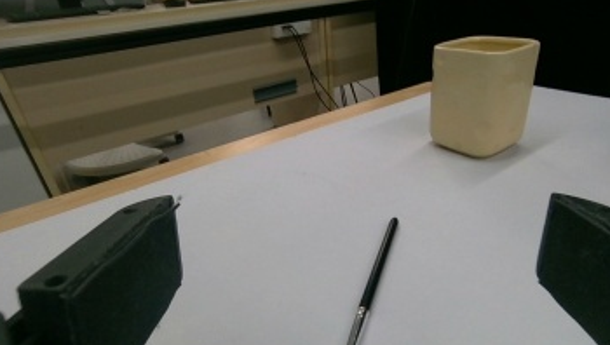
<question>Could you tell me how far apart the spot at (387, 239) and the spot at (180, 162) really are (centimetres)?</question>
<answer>32.6 cm</answer>
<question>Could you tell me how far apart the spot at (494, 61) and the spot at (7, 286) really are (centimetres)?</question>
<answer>44.1 cm</answer>
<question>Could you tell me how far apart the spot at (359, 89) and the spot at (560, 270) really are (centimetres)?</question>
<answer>195.0 cm</answer>
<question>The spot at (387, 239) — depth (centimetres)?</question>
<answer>28.4 cm</answer>
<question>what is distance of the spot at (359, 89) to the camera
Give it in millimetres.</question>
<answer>1968 mm</answer>
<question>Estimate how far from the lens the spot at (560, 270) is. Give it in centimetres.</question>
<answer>8.4 cm</answer>
